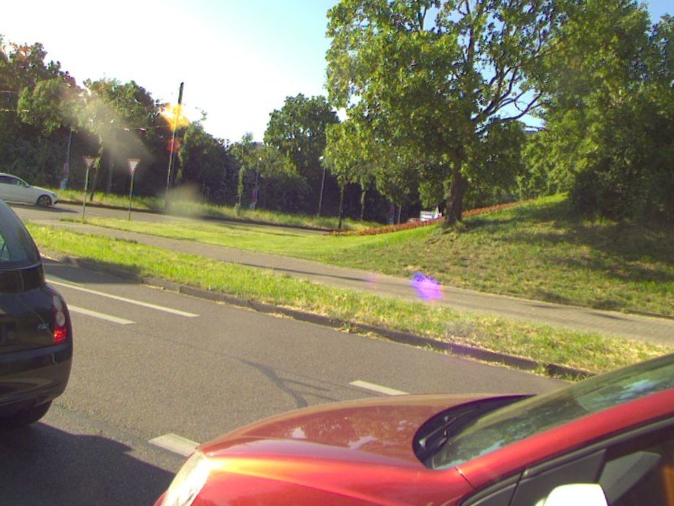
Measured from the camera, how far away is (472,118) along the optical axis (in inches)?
886

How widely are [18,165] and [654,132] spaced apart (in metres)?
64.0

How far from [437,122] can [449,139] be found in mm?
880

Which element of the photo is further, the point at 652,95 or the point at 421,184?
the point at 421,184

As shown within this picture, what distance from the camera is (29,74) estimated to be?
74377 millimetres

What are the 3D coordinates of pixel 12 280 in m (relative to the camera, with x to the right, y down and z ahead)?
(-1.78, 0.14, 3.89)

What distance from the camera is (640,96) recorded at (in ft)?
67.2

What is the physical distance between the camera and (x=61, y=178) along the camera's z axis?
2844 inches

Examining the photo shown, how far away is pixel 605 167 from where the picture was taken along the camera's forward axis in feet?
74.8

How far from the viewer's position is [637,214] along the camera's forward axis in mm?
21079

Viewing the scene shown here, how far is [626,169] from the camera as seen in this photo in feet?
71.4

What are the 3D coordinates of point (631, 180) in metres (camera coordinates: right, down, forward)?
(8.32, -2.02, 21.81)

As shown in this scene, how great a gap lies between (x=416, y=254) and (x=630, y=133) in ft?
22.7

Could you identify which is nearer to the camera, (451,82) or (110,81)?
(451,82)

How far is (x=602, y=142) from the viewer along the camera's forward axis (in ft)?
79.3

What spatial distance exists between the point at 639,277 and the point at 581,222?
15.0 feet

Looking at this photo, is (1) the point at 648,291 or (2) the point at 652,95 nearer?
(1) the point at 648,291

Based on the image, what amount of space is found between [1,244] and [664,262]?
58.2 feet

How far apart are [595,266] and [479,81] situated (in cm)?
540

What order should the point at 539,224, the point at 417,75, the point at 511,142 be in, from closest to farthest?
the point at 417,75, the point at 511,142, the point at 539,224

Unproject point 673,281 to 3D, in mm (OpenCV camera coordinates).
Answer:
(7626, 606, 17654)

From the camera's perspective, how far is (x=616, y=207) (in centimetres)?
2214

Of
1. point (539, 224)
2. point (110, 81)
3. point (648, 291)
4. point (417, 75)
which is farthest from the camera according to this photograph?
point (110, 81)
